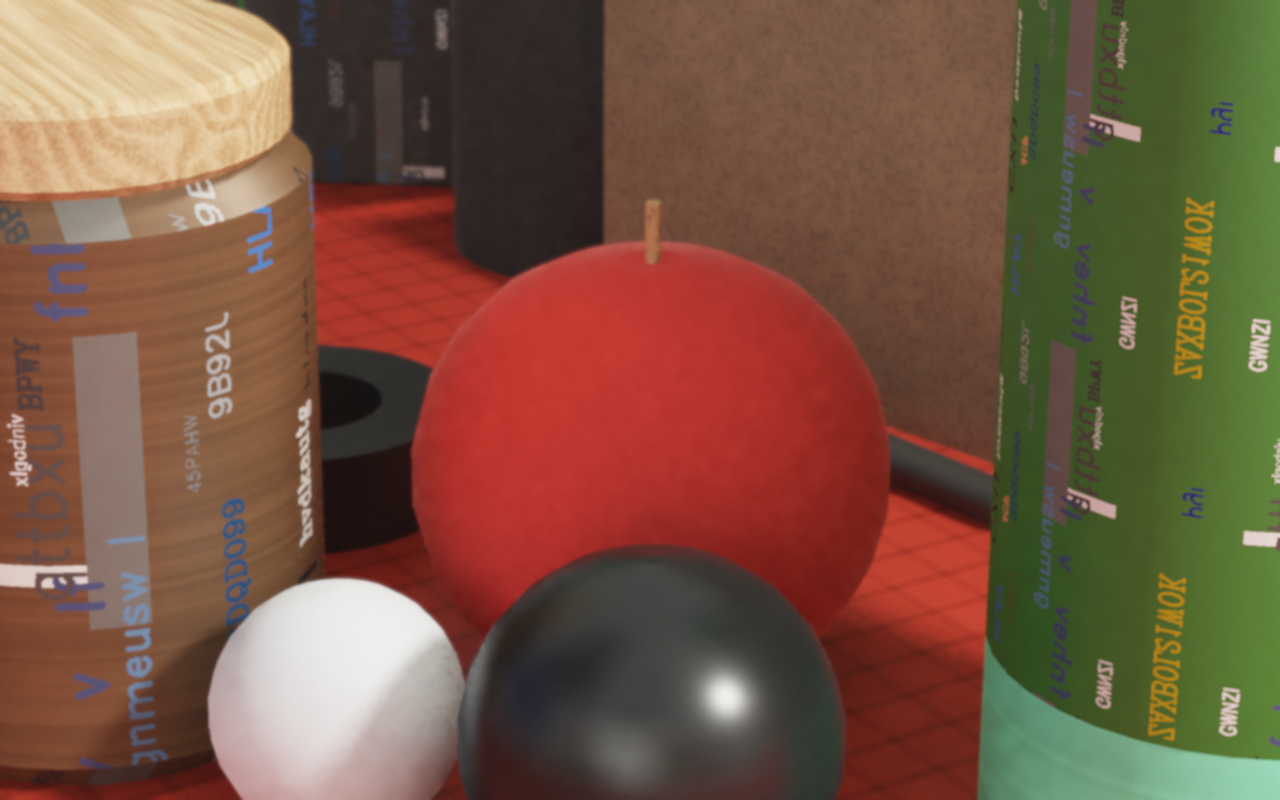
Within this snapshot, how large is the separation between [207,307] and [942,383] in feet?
0.662

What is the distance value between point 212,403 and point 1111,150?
15.1 cm

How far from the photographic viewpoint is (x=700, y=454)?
0.508 meters

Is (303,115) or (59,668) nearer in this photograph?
(59,668)

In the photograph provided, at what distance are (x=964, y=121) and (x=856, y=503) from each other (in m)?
0.128

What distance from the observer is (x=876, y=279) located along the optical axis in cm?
65.6

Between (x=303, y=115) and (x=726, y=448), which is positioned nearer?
(x=726, y=448)

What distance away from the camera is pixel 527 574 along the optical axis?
0.516 meters

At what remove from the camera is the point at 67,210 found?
48.2cm

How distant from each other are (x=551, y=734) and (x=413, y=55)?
1.226 ft

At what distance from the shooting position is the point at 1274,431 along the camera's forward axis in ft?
1.402

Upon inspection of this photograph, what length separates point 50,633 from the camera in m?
0.503

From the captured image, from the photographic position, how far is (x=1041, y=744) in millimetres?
463

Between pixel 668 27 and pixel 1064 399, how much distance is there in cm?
25.4

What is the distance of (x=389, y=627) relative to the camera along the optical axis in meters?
0.489

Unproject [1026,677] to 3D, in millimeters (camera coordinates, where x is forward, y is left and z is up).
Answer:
(464, -55, -40)

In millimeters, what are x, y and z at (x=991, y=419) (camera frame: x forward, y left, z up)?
(643, -70, -4)

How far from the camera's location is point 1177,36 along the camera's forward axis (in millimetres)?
414

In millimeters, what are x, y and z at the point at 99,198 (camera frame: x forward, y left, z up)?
(484, 80, 30)

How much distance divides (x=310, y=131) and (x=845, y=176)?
0.197 meters
